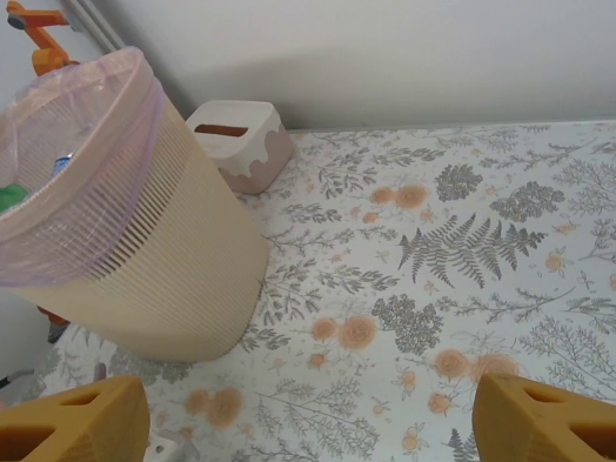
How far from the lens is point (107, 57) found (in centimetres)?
50.3

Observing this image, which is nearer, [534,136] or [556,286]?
[556,286]

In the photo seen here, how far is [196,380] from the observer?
1.840 feet

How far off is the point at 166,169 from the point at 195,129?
357 mm

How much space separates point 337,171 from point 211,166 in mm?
220

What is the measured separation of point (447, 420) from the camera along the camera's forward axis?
0.411 m

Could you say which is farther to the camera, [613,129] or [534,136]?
[534,136]

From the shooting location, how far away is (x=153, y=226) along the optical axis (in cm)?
43.6

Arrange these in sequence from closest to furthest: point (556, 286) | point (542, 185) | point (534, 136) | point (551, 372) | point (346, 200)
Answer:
point (551, 372) → point (556, 286) → point (542, 185) → point (534, 136) → point (346, 200)

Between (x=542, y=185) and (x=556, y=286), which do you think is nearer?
(x=556, y=286)

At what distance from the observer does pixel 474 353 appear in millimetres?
438

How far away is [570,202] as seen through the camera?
1.610ft

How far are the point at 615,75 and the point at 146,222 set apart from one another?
1.809ft

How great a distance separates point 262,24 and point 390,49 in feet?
0.685

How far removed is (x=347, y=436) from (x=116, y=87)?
45.0cm

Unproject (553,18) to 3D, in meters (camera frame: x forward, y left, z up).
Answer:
(0.519, -0.278, 0.241)

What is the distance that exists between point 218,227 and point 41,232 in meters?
0.190

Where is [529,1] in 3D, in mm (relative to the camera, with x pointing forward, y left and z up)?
(516, -250, 258)

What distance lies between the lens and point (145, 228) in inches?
16.89

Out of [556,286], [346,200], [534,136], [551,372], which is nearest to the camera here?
[551,372]

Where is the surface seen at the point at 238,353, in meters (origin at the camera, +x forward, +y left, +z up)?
(0.560, 0.085, -0.148)

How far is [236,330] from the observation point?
56.2cm

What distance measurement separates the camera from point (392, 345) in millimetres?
480
